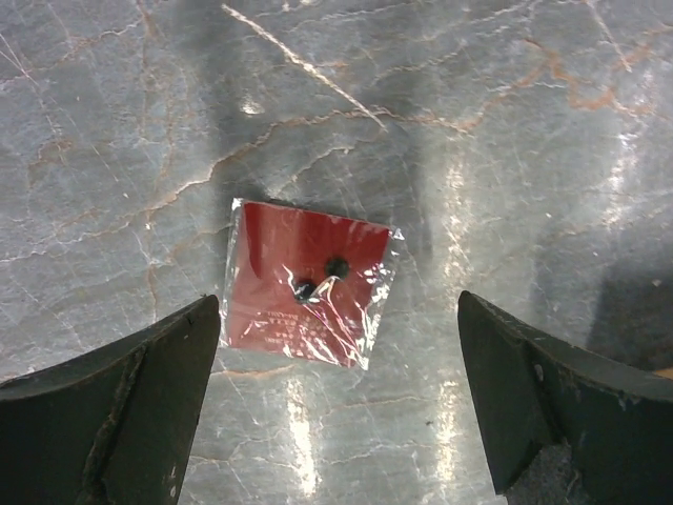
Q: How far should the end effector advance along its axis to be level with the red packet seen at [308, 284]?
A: Roughly 2.2 centimetres.
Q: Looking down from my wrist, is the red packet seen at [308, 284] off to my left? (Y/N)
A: Y
